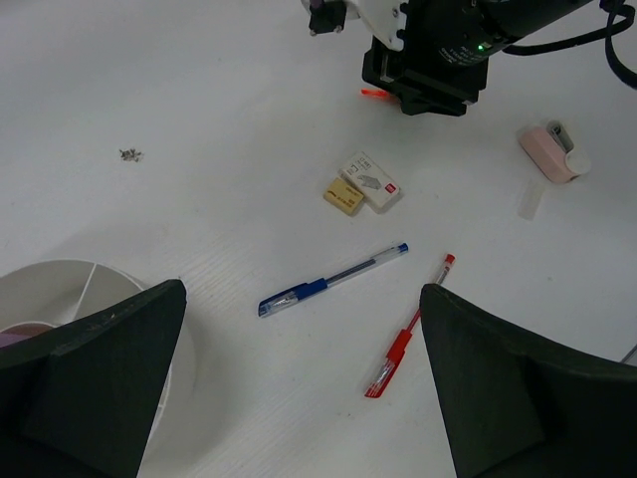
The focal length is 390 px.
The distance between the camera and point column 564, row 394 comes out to 2.5 inches.
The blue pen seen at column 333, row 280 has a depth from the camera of 13.7 inches.
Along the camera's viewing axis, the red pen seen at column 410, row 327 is 13.4 inches out.
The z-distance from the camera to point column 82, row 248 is 13.7 inches.
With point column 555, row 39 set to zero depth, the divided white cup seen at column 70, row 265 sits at -7.2 inches.
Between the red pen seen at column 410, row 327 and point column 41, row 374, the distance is 12.0 inches.
